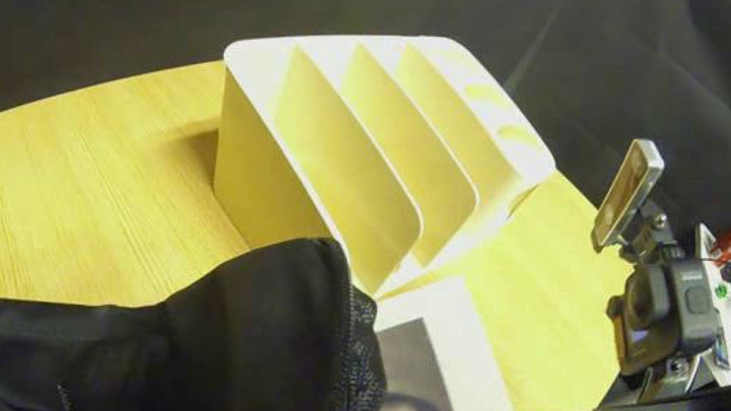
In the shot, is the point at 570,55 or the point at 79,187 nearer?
the point at 79,187

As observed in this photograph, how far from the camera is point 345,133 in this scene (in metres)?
0.398

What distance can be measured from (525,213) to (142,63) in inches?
24.98

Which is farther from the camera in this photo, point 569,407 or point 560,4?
point 560,4

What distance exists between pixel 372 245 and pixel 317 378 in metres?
0.324

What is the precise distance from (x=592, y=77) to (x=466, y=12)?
355 mm

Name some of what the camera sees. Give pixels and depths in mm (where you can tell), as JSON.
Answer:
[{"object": "white bookshelf", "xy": [364, 152], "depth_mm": 386}, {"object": "wooden table", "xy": [19, 176], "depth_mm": 386}, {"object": "book", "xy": [437, 383]}]

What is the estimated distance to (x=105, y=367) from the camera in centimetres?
22.6

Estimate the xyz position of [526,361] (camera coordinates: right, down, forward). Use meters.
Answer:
(0.210, 0.203, 0.486)

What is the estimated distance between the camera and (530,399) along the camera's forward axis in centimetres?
45.2

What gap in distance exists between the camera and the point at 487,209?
503 mm

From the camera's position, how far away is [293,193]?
1.109 feet

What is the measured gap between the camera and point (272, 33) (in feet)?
2.165

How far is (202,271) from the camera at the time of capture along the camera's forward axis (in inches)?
15.75

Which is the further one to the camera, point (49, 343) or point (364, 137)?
point (364, 137)

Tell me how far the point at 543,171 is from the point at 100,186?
1.694ft

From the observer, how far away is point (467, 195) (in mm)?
424

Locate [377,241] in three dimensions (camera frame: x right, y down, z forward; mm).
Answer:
(12, 37, 413)
